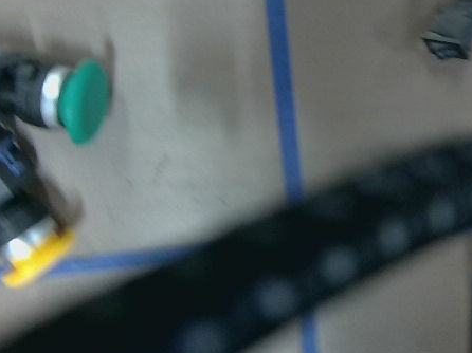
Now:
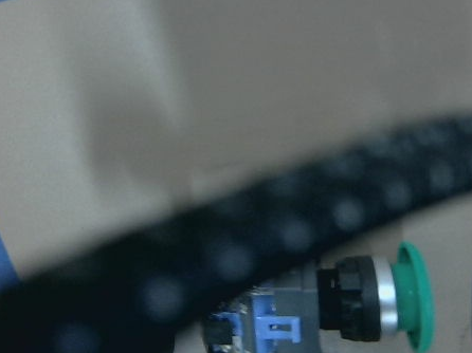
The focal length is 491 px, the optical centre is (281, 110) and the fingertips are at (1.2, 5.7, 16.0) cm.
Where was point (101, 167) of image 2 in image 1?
out of view
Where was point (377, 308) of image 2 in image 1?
[38, 98]
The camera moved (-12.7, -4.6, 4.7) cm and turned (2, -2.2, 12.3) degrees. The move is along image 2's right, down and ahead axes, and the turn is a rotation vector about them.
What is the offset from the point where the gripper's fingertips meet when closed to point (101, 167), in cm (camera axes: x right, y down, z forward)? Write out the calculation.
Match in image 1: out of view, so can't triangulate
Estimated depth ≈ 19.0 cm
Right of the camera = (x − centre x) × depth / focal length = (101 − 281) × 19.0 / 491 = -7.0 cm
Down from the camera = (y − centre y) × depth / focal length = (167 − 110) × 19.0 / 491 = 2.2 cm
Offset = (right, down, depth) − fingertips = (-7.0, 2.2, 19.0) − (1.2, 5.7, 16.0) = (-8.2, -3.5, 3.0) cm
Between the fingers? no
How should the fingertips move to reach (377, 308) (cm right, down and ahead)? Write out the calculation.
Match in image 1: (38, 98)
Lens distortion: small
Without the rotation = (38, 98) rotated by (-2, 2.2, -12.3) degrees = (65, 164)
Disparity in x = 65 − 377 = -312 px
Pixels from centre = 65 − 281 = -216 px
Depth = (focal length × move right − pixels from centre × move ahead) / disparity = (491 × (-12.7) − (-216) × 4.7) / (-312) = (-6235.7 − (-1015.2)) / (-312) = -5220.5 / (-312) = 16.7 cm
Right of the camera = (x − centre x) × depth / focal length = (377 − 281) × 16.7 / 491 = 3.3 cm
Down from the camera = (y − centre y) × depth / focal length = (308 − 110) × 16.7 / 491 = 6.7 cm
Offset = (right, down, depth) − fingertips = (3.3, 6.7, 16.7) − (1.2, 5.7, 16.0) = (2.1, 1.0, 0.7) cm
Between the fingers? maybe
